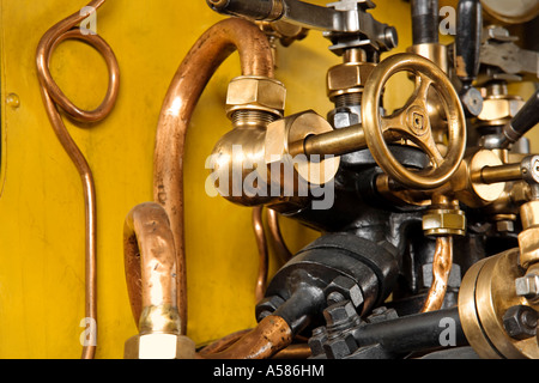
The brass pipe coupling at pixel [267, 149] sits 38.4 in from the camera.
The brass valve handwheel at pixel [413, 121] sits 36.8 in from the camera.
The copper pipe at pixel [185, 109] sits 44.1 in from the camera.
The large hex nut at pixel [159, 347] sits 33.0 in from the camera.
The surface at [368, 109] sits 35.0 in from the camera.
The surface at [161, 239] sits 35.2 in from the camera.
